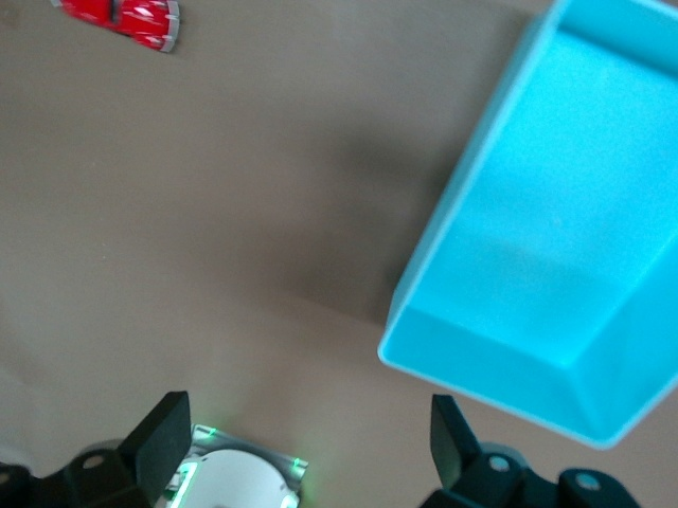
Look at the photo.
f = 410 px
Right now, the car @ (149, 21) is 0.358 m from the gripper tips.
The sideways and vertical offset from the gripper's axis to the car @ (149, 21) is 0.153 m left and 0.239 m up.
